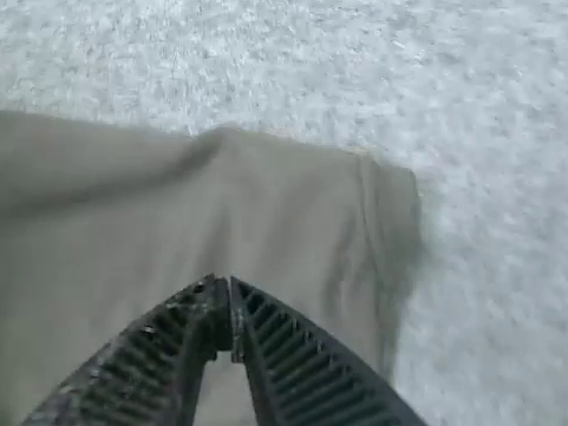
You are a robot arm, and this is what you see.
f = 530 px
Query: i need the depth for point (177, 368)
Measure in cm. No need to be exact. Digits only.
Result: 10
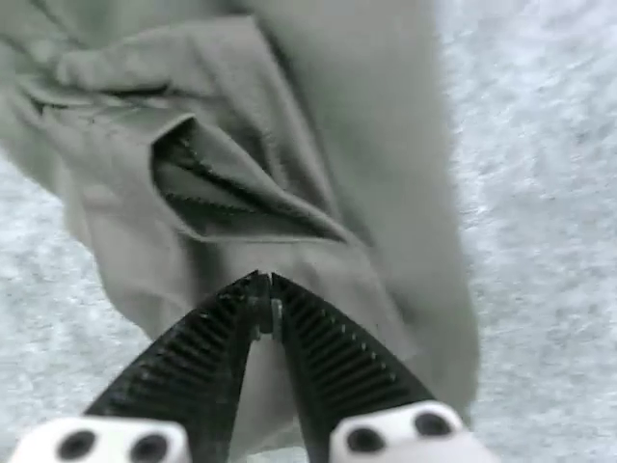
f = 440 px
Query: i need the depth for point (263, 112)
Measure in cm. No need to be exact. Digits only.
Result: 12
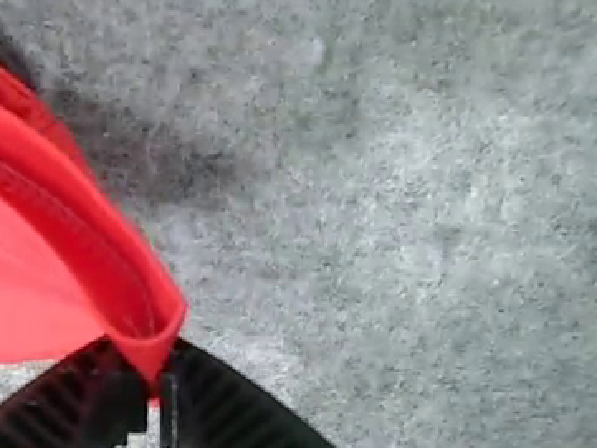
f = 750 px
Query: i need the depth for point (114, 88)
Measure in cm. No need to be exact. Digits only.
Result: 15
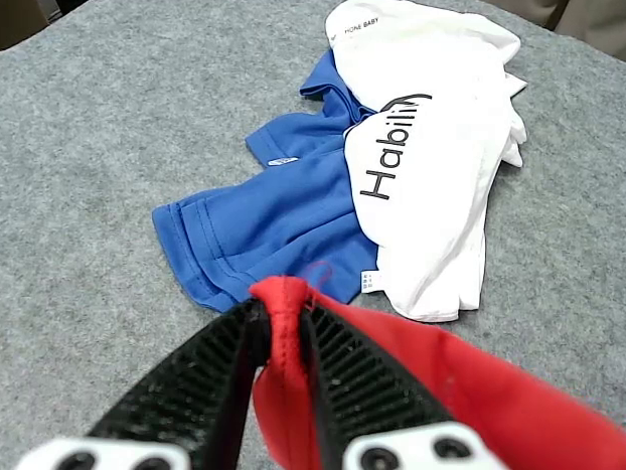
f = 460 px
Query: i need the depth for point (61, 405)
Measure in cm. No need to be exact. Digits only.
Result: 26
